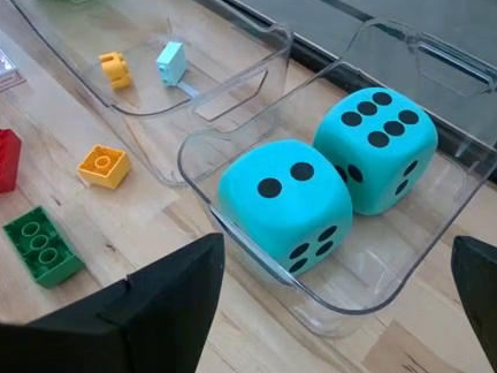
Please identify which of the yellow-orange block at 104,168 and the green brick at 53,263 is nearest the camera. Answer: green brick
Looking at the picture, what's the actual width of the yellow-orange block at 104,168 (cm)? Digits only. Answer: 3.9
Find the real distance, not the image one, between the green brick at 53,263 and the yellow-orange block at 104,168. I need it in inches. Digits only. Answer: 3.7
